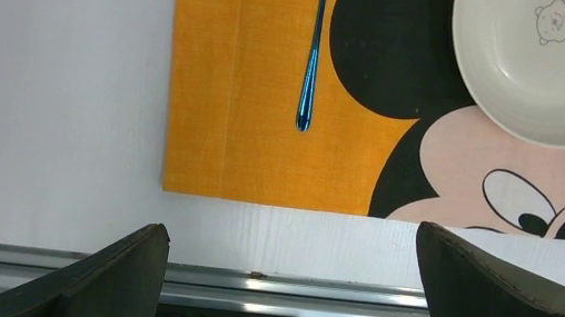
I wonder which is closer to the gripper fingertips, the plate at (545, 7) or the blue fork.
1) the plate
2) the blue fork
2
